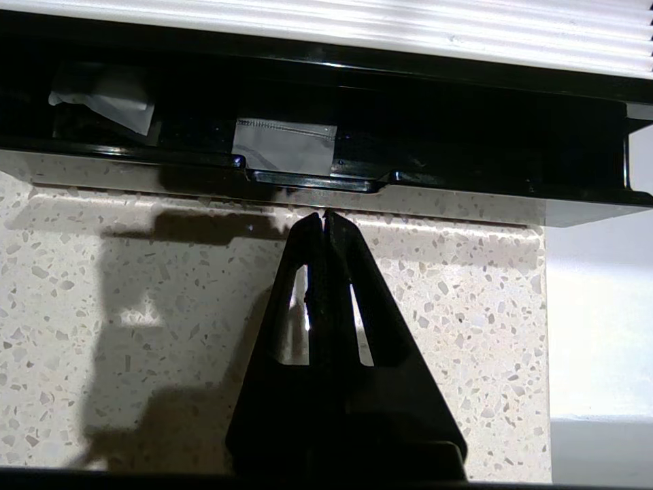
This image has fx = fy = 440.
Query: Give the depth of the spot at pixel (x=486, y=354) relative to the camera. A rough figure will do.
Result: 19 centimetres
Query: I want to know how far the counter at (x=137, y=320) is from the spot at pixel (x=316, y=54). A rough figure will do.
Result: 12 centimetres
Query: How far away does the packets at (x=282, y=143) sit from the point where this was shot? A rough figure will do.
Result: 17 centimetres
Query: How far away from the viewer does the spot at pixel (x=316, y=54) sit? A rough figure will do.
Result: 12 centimetres
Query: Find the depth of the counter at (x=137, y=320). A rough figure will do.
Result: 17 centimetres
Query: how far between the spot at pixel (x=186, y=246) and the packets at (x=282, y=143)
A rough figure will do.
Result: 6 centimetres
